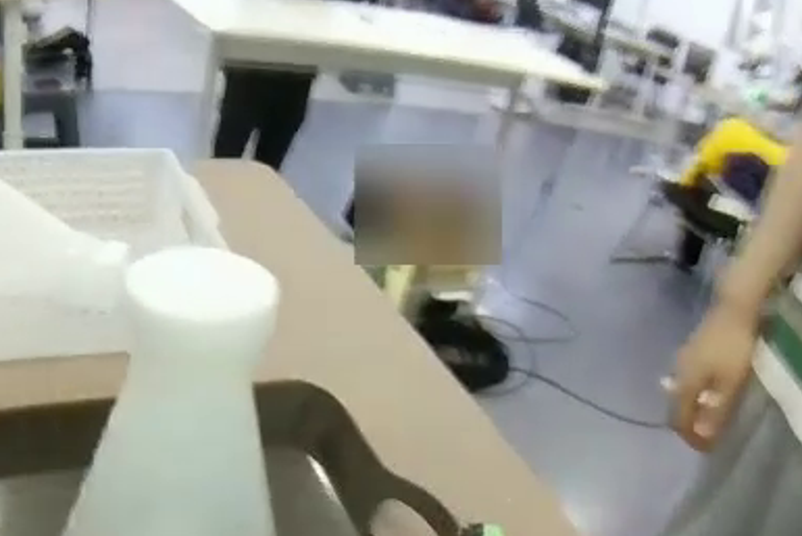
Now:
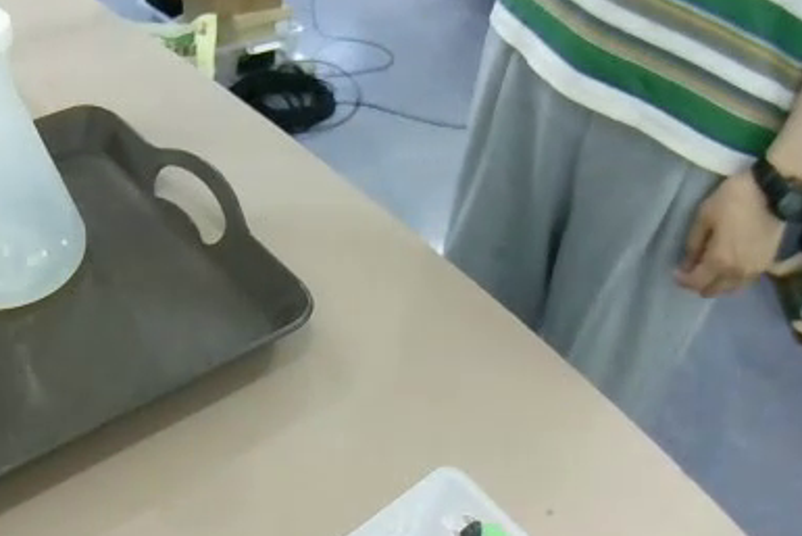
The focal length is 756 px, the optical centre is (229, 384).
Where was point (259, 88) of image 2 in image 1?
[437, 336]
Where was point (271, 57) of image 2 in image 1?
[454, 306]
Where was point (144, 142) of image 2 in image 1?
[373, 458]
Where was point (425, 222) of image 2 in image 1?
[585, 516]
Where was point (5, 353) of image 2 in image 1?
out of view
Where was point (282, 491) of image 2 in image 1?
out of view
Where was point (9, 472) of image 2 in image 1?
out of view
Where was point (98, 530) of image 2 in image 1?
out of view
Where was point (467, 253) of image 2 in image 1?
out of view
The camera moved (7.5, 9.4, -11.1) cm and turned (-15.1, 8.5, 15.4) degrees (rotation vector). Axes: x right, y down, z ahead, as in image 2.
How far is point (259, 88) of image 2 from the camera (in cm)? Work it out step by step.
Same point in image 1: (437, 336)
Lens distortion: too large to triangulate
Depth by eye ≈ 224.4 cm
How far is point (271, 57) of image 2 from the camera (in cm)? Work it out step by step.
Same point in image 1: (454, 306)
Lens distortion: too large to triangulate
Depth by eye ≈ 228.9 cm
